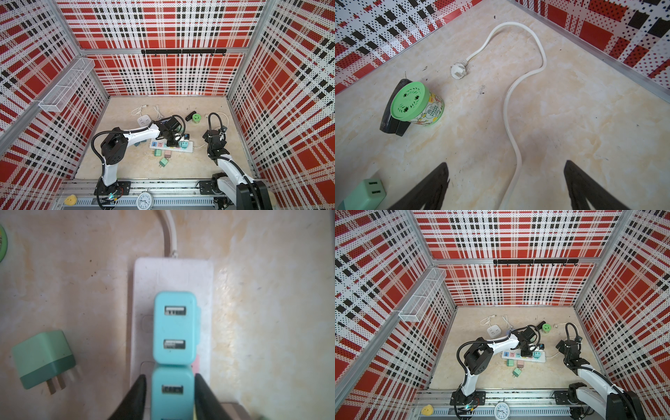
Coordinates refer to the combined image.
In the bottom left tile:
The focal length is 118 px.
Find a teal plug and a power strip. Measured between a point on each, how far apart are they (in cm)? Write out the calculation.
Teal plug: at (172, 393), depth: about 6.9 cm
Power strip: at (204, 282), depth: about 11.3 cm
Offset across the image: about 7.8 cm
Depth offset = 11.3 - 6.9 = 4.4 cm
Total distance = sqrt(offset across the image^2 + depth offset^2) = sqrt(7.8^2 + 4.4^2) = 9.0 cm
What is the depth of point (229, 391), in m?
0.141
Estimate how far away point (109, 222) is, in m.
0.145
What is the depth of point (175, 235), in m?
0.138
